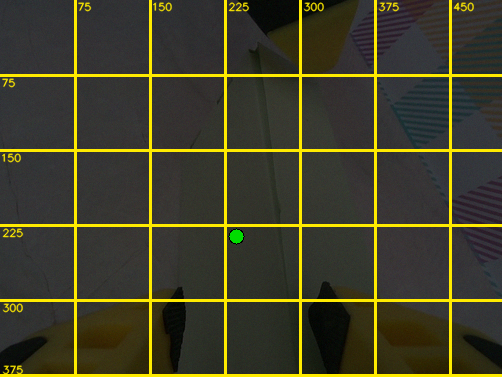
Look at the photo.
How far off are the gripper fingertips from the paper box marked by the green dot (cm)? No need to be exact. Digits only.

4

